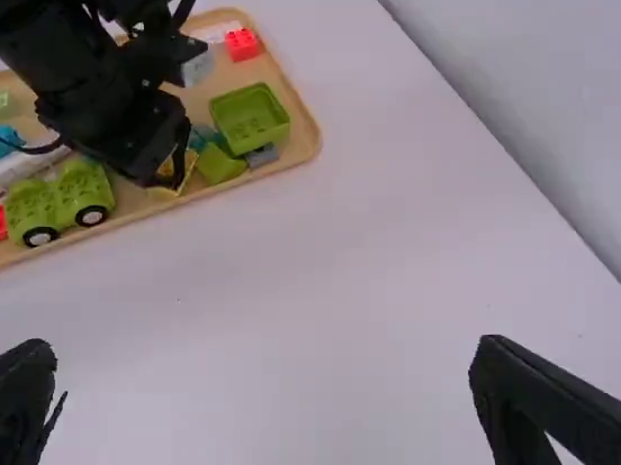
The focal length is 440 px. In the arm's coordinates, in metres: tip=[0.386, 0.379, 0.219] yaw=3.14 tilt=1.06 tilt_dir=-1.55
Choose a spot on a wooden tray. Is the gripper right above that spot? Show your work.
Wooden tray: at (307, 129)
Spot straight below the gripper: (281, 461)
Error right in the picture ≈ 0.036 m
Error up in the picture ≈ 0.300 m
Picture right, in the arm's axes = (cos(yaw), sin(yaw)) = (cos(3.14), sin(3.14)) = (-1.000, 0.002)
Picture up, in the arm's axes = (-sin(yaw), cos(yaw)) = (-0.002, -1.000)
Move = error right × picture right + error up × picture up = 0.036 × (-1.000, 0.002) + 0.300 × (-0.002, -1.000) = (-0.037, -0.300) m
Goal = tip + move = (0.386, 0.379) + (-0.037, -0.300) = (0.349, 0.079) m
Distance to move = √((-0.037)² + (-0.300)²) = 0.302 m
Lined up (within 0.02 m)? 0.302 ≥ 0.02, so no
